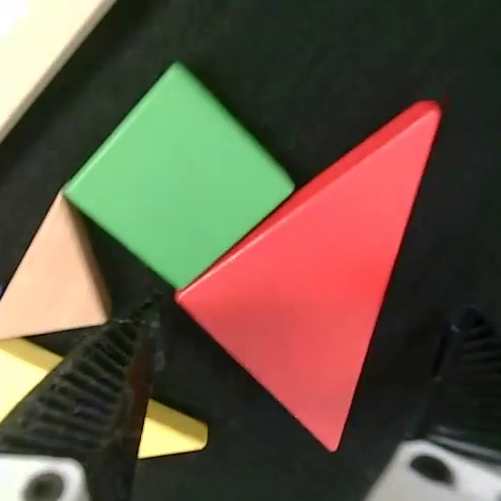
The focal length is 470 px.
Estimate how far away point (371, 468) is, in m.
0.158
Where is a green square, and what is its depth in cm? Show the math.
Location: (180, 176)
Edge pixels: (119, 240), (237, 122)
Span in the image = √((237 - 119)² + (240 - 122)²) = 167 px
True span ≈ 3.8 cm
Distance from the camera = focal length · true span / span in the image = 470 · 3.8 / 167 = 10.7 cm
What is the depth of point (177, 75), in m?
0.095
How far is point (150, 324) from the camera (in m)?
0.114
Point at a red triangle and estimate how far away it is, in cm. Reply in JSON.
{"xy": [320, 261], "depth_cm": 11.5}
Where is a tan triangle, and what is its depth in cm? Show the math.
Location: (49, 276)
Edge pixels: (19, 265), (108, 313)
Span in the image = √((108 - 19)² + (313 - 265)²) = 101 px
True span ≈ 2.5 cm
Distance from the camera = focal length · true span / span in the image = 470 · 2.5 / 101 = 11.6 cm
